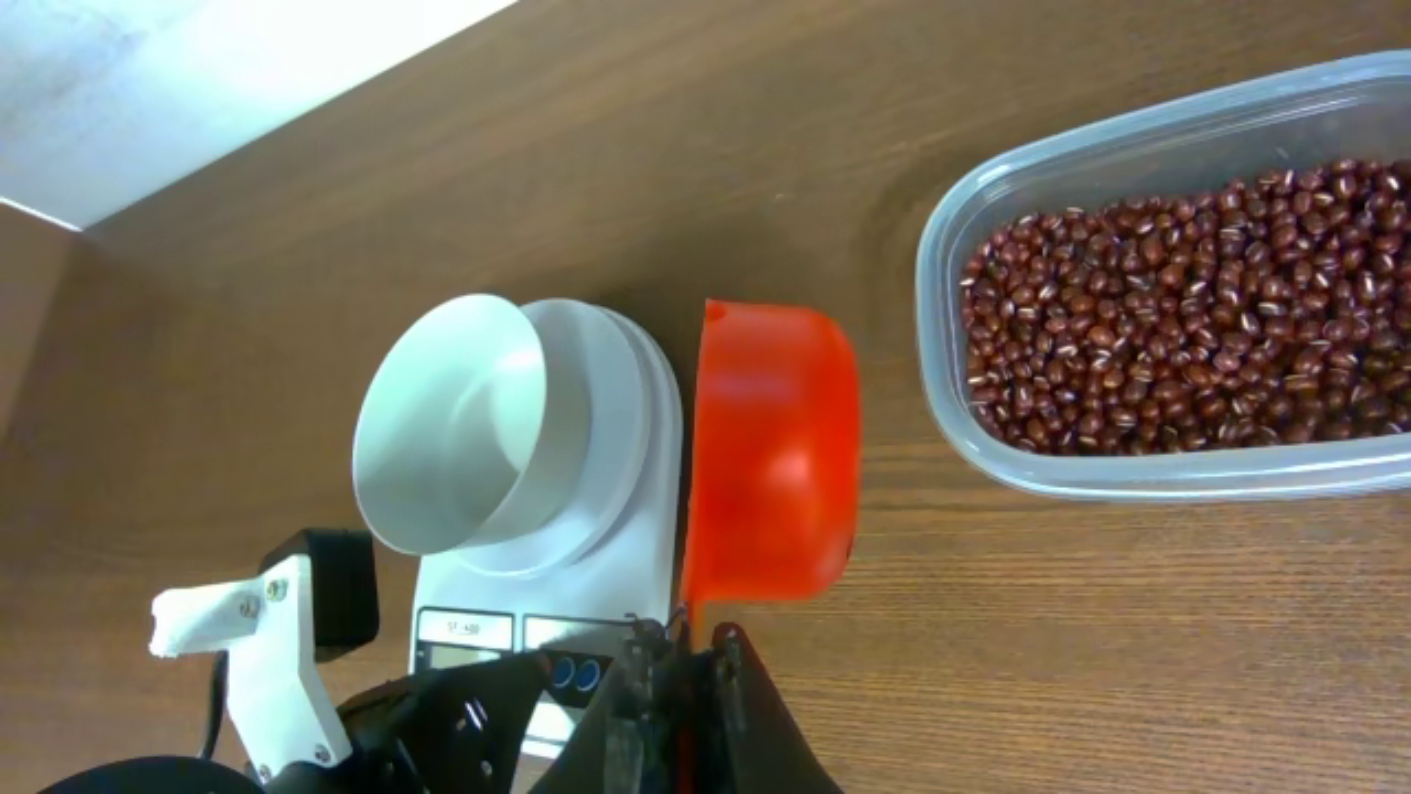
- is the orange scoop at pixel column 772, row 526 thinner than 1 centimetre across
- No.
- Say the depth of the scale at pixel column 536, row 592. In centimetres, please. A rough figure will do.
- 34 centimetres, roughly.
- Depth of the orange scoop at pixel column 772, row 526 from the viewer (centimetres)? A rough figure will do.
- 10 centimetres, roughly.
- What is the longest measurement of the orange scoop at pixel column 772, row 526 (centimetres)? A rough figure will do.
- Probably 4 centimetres.
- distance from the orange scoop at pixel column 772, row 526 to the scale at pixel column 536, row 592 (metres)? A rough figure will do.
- About 0.27 metres.
